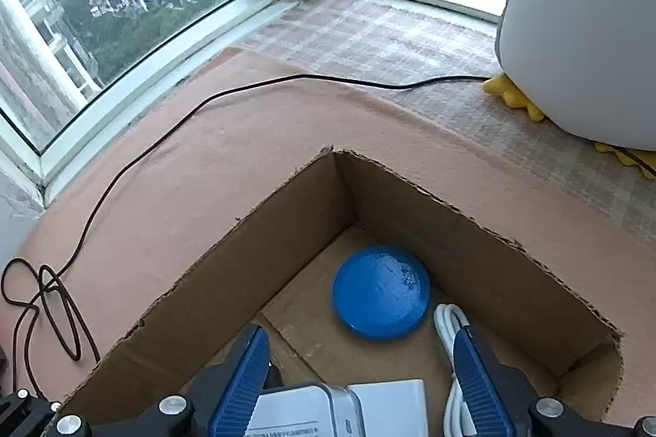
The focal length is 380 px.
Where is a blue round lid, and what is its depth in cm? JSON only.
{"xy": [380, 294], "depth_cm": 18.7}
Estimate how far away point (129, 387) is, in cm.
16.4
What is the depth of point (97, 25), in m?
0.307
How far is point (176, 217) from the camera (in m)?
0.266
